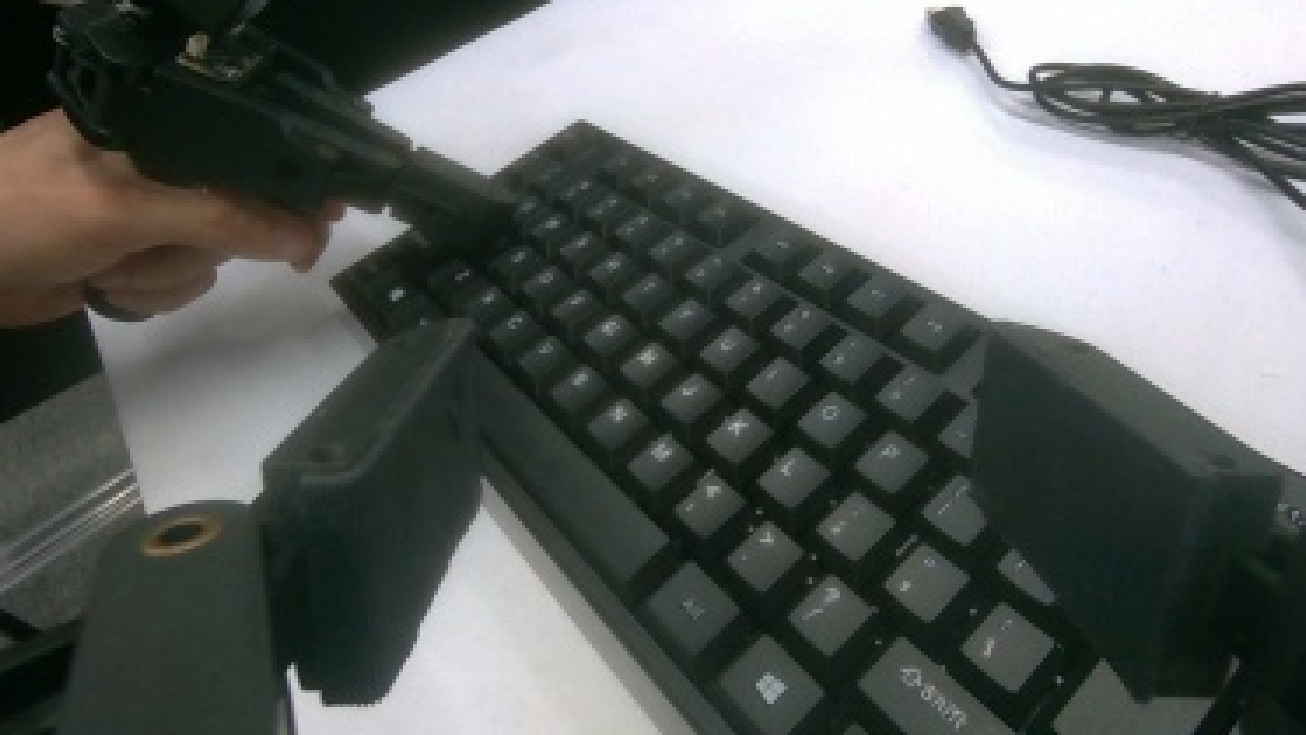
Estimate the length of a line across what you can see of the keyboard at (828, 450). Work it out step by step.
Physical span ≈ 12.6 cm
Opposite edges: (611, 626), (986, 322)
Apparent span = √((986 − 611)² + (626 − 322)²) = 483 px
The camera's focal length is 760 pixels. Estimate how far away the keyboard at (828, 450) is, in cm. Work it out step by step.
Distance from the camera = focal length × physical span / apparent span = 760 × 12.6 / 483 = 19.8 cm
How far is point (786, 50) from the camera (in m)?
0.383
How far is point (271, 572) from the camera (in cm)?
6.3
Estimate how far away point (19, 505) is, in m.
1.155
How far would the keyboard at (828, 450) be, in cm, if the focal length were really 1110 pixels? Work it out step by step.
Distance from the camera = focal length × physical span / apparent span = 1110 × 12.6 / 483 = 29.0 cm
